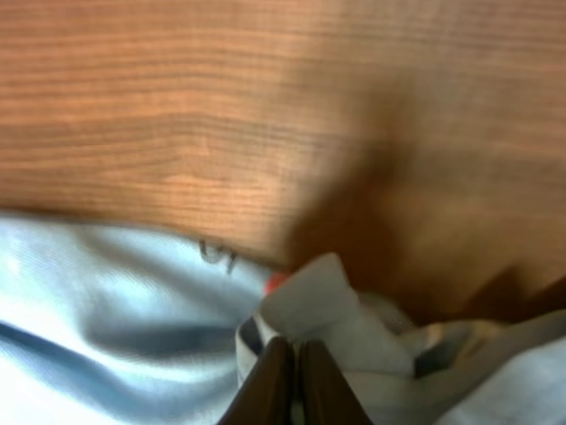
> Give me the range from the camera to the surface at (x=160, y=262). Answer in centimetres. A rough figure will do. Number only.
14
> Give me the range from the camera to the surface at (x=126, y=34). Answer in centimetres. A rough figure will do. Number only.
13
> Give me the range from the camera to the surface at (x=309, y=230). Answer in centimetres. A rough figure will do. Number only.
14
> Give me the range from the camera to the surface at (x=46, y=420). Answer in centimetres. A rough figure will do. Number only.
15
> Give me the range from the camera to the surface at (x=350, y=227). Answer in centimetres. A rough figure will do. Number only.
13
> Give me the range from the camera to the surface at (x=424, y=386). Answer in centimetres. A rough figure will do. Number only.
13
